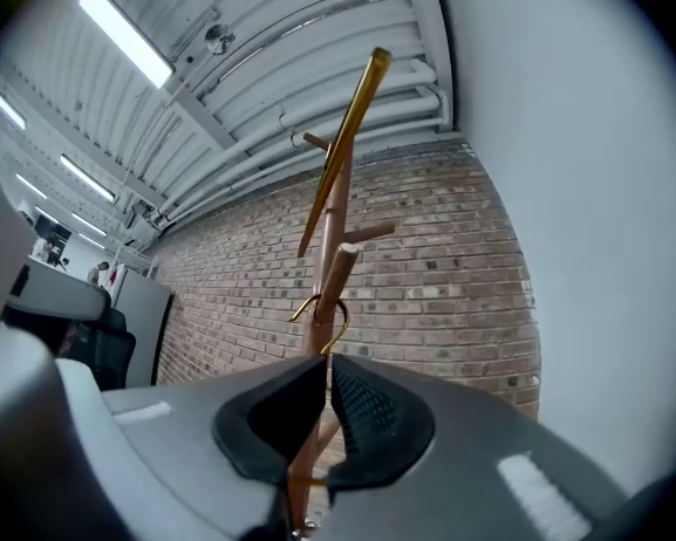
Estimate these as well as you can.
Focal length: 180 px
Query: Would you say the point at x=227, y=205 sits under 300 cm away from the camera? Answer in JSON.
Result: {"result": true}
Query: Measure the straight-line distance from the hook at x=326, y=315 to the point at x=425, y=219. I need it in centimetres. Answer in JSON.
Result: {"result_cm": 75.7}
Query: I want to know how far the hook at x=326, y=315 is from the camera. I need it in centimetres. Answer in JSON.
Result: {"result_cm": 16.5}
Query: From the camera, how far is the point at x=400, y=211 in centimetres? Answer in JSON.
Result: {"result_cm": 80.6}
